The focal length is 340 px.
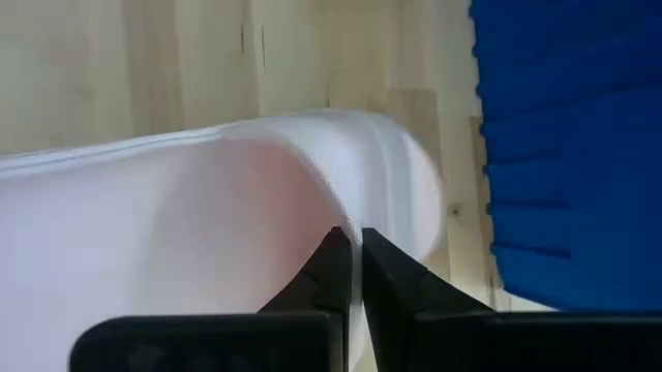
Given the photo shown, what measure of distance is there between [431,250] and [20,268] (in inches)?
9.29

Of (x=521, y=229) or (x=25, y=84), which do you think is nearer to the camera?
(x=25, y=84)

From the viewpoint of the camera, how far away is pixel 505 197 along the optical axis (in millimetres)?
257

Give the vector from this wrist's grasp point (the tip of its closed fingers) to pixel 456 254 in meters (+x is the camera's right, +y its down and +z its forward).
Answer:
(0.087, 0.036, 0.149)

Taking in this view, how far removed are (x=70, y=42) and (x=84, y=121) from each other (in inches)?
1.62

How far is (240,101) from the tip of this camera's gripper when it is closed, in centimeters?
13.2

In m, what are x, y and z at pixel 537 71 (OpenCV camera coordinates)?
(0.138, -0.075, 0.222)

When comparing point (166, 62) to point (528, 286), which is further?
point (528, 286)

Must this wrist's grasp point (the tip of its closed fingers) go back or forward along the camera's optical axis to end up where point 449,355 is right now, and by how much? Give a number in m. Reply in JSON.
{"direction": "back", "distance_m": 0.065}

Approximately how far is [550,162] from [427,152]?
79mm

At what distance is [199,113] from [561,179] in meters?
0.23

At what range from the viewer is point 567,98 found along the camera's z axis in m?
0.21

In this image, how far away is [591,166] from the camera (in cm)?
19.6

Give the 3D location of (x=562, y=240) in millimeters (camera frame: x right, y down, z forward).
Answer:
(152, 37, 219)

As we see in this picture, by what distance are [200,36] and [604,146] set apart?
23.9 centimetres

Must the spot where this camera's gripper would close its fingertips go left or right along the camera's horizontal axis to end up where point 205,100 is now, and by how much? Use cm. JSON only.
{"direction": "left", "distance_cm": 8.3}

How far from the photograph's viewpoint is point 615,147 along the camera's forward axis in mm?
183

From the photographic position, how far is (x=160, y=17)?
188mm

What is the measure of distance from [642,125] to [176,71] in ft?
0.82

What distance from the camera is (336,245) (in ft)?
0.30

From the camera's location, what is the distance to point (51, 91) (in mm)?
169

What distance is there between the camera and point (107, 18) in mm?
179

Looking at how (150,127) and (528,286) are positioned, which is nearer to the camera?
(150,127)

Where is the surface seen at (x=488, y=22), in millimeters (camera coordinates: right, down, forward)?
(121, -123, 254)

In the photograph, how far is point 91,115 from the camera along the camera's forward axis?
17.5cm
